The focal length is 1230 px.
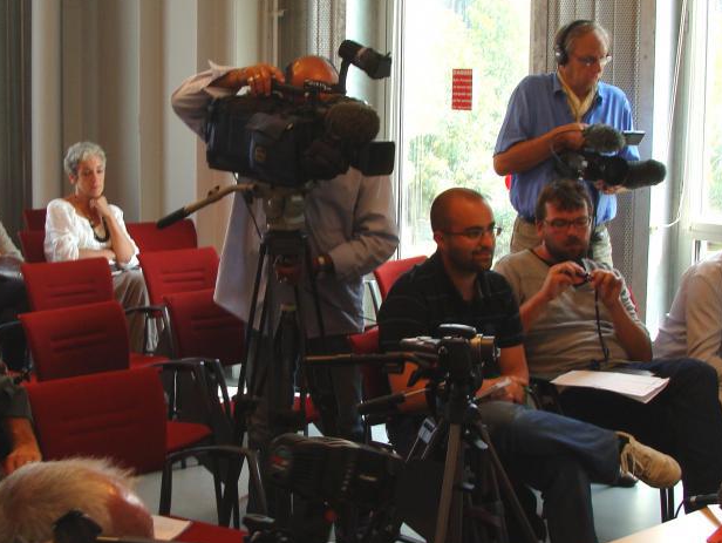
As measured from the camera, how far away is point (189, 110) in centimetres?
405

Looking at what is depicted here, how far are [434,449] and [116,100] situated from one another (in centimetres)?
478

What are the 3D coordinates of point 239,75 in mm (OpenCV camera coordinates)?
(-374, -603, 3789)

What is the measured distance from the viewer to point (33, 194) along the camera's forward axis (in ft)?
23.8

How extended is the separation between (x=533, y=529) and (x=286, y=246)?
3.54 ft

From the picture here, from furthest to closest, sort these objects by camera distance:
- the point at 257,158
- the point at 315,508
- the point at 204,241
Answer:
the point at 204,241 > the point at 257,158 > the point at 315,508

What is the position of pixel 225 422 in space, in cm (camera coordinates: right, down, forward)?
(-44, 49, 399)

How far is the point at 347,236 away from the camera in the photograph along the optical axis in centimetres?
407

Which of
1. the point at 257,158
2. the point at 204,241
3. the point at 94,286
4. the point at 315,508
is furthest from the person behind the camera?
the point at 204,241

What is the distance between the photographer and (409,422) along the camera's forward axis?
3605 millimetres

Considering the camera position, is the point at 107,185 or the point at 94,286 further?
the point at 107,185

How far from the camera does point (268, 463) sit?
4.98ft

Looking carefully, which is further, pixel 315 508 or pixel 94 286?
pixel 94 286

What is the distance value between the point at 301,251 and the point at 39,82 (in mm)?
4005

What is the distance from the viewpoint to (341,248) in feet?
12.9

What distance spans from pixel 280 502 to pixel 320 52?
3911 millimetres

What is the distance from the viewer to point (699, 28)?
5307 mm

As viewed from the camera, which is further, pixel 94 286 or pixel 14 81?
pixel 14 81

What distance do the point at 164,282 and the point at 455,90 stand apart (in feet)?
6.24

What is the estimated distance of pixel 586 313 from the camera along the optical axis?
4.18 metres

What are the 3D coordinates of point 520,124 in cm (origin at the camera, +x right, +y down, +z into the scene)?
(60, -55, 466)

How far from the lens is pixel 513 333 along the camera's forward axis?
3.78 metres

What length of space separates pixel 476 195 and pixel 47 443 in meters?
1.42
